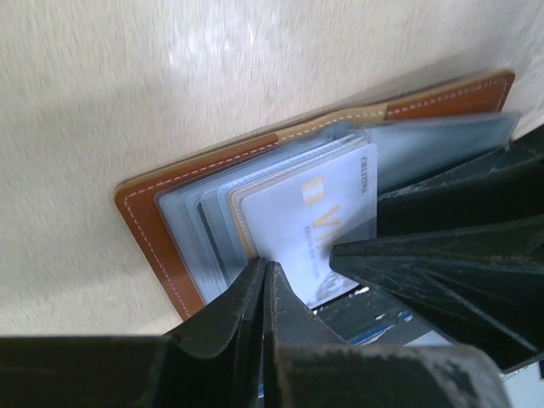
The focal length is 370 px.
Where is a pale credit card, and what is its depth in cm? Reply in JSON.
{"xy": [309, 212], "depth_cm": 13.9}
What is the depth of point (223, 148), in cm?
12.4
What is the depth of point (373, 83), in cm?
13.6
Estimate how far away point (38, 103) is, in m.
0.093
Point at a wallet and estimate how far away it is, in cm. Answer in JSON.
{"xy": [475, 95], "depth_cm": 15.5}
